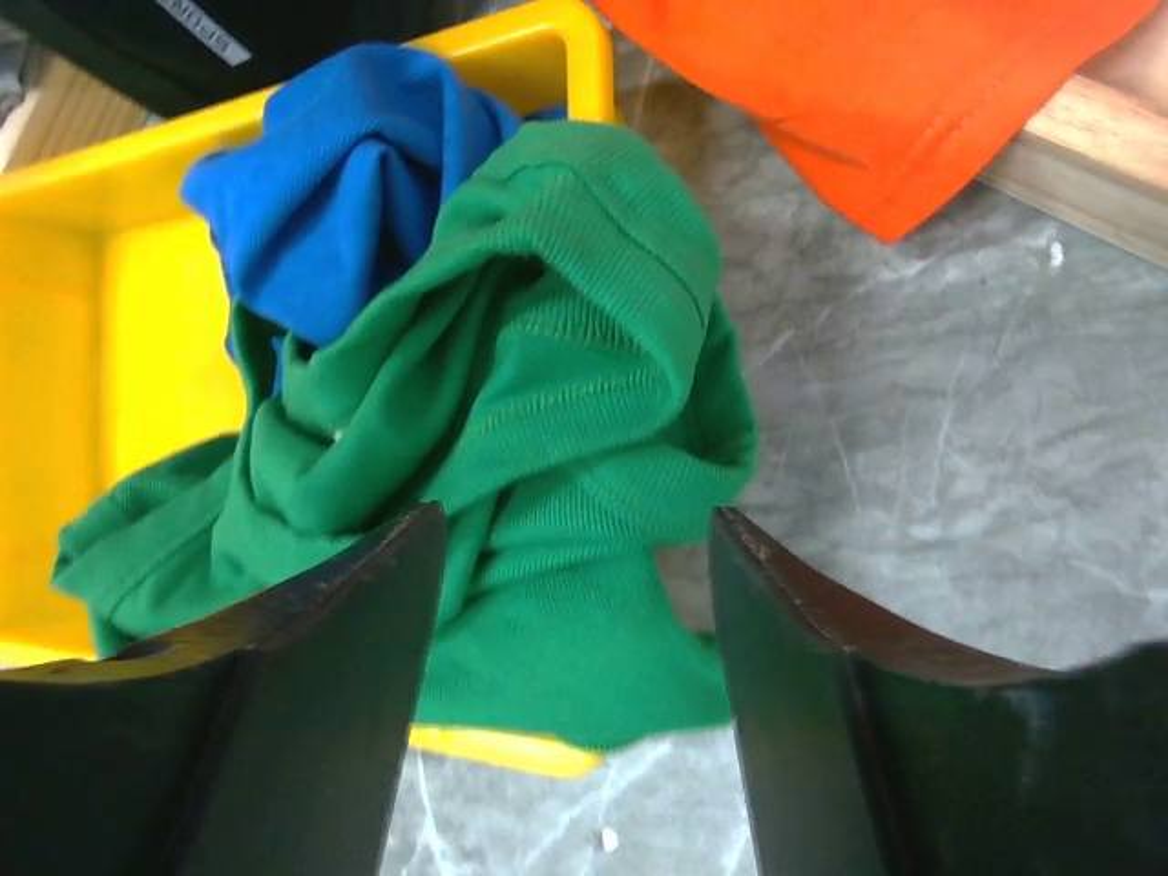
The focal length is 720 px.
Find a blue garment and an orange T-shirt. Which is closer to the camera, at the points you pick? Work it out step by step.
Blue garment: at (318, 210), depth: about 23.8 cm
Orange T-shirt: at (886, 99), depth: about 19.2 cm
Depths: 19.2 < 23.8
Closer to the camera: orange T-shirt
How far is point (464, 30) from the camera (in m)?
0.241
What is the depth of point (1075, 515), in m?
0.219
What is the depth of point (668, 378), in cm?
17.5
